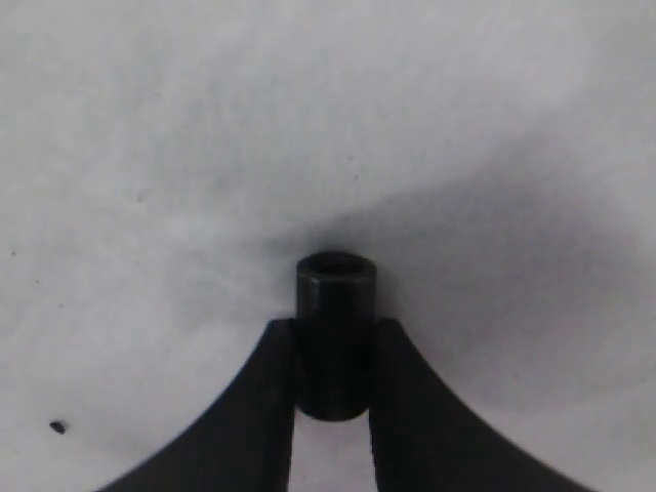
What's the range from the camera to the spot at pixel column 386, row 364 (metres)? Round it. about 0.09 m
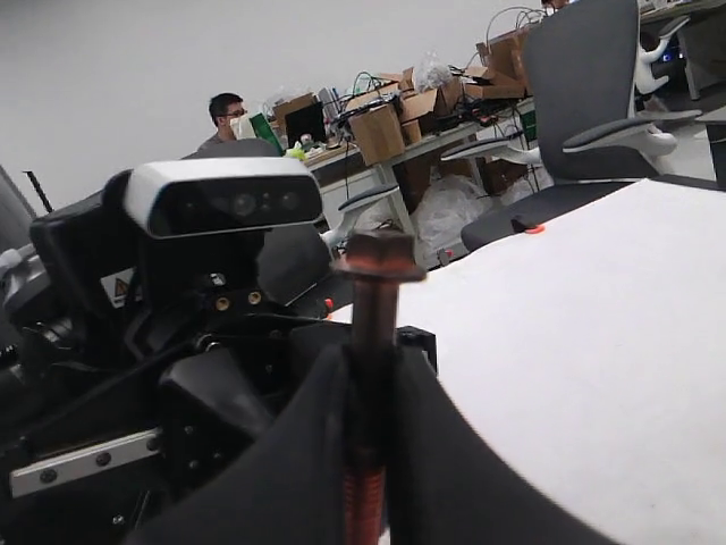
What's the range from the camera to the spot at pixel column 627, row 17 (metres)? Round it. about 1.33 m
